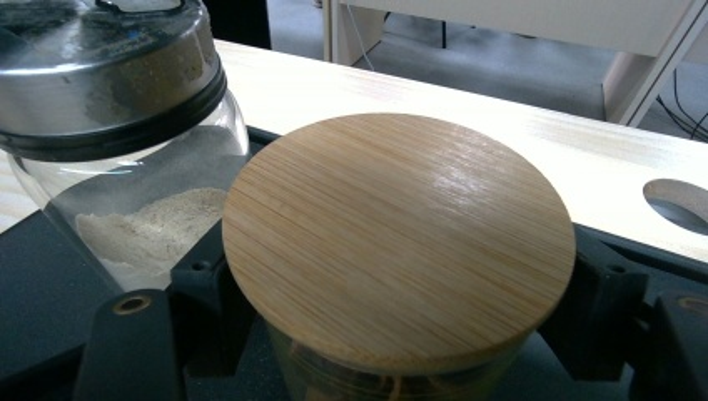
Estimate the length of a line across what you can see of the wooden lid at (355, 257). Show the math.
Actual size ≈ 5.5 cm
Edge pixels: (227, 257), (575, 257)
Size in the image = 575 - 227 = 348 px
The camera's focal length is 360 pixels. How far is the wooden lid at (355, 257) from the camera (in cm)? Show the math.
Depth = focal length · actual size / size in the image = 360 · 5.5 / 348 = 5.7 cm
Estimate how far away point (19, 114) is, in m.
0.067
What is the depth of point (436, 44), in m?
2.031
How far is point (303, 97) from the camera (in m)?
0.304
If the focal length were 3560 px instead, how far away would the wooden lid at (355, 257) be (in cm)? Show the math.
Depth = focal length · actual size / size in the image = 3560 · 5.5 / 348 = 56.3 cm
